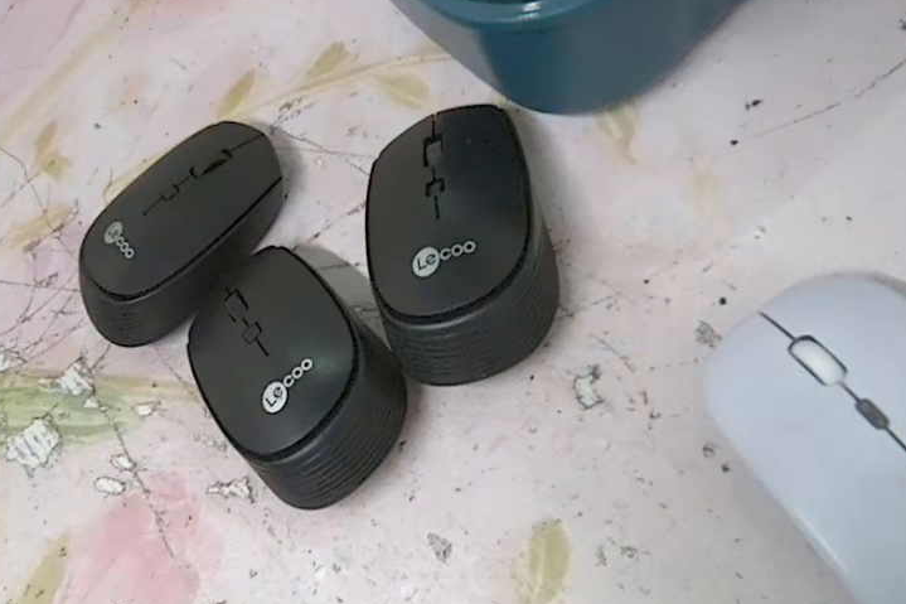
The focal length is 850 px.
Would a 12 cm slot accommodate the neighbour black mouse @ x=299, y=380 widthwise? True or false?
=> True
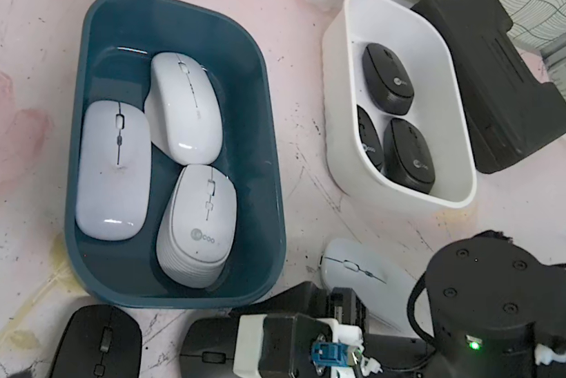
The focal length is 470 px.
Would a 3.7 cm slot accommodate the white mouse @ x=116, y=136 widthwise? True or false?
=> False
